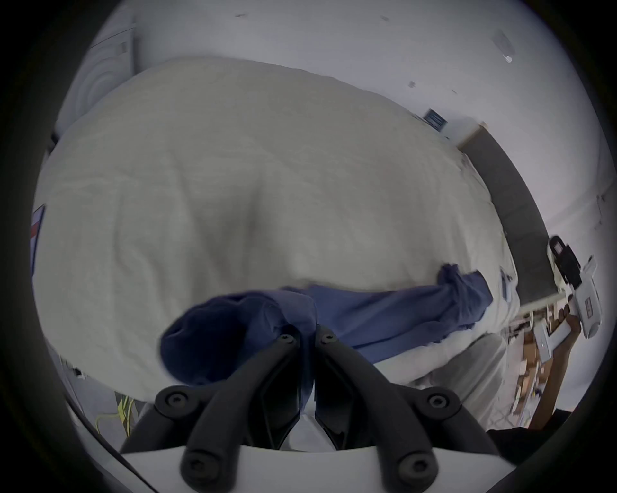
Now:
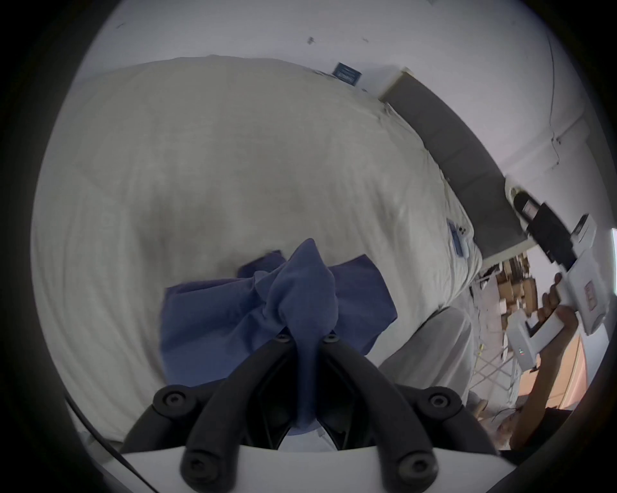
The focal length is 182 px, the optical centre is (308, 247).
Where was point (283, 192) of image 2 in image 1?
[422, 224]
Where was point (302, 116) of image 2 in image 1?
[420, 164]
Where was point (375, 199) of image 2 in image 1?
[462, 241]
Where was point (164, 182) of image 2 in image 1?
[356, 192]
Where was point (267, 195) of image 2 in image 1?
[415, 224]
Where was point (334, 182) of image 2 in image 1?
[443, 224]
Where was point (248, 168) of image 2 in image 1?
[403, 202]
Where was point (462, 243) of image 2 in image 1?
[507, 288]
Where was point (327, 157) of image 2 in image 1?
[439, 204]
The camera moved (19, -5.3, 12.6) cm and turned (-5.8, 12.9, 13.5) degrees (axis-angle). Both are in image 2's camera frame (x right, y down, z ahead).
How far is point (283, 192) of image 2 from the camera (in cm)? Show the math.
Same point in image 1: (422, 224)
Lens distortion: too large to triangulate
Depth: about 27.7 cm
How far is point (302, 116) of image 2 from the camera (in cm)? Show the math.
Same point in image 1: (420, 164)
Lens distortion: too large to triangulate
Depth: about 38.3 cm
